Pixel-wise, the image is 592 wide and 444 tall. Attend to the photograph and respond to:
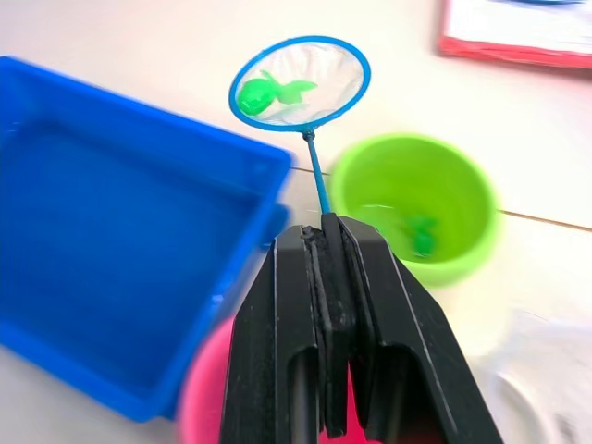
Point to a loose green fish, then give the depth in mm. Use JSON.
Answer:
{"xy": [256, 93], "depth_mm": 205}

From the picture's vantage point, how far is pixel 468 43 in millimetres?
420

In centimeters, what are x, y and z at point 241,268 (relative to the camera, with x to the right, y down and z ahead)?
(-3.7, 3.4, 24.5)

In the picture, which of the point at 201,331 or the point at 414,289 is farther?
the point at 201,331

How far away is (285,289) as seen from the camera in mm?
64

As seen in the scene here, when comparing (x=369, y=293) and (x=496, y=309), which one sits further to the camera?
(x=496, y=309)

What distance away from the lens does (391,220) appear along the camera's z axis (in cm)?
28.8

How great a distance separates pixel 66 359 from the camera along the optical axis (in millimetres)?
205

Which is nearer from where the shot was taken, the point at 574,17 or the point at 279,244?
the point at 279,244

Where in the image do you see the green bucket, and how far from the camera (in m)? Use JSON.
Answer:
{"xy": [411, 204], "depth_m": 0.284}

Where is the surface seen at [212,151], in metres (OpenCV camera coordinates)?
(-0.068, -0.055, 0.292)

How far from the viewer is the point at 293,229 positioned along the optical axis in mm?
86

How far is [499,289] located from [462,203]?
0.266ft

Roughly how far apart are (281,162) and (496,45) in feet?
1.088

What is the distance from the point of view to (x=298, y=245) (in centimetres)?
7.5

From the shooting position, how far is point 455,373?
56mm

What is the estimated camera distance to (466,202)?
0.806ft

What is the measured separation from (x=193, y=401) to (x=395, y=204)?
200mm

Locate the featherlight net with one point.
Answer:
(300, 83)
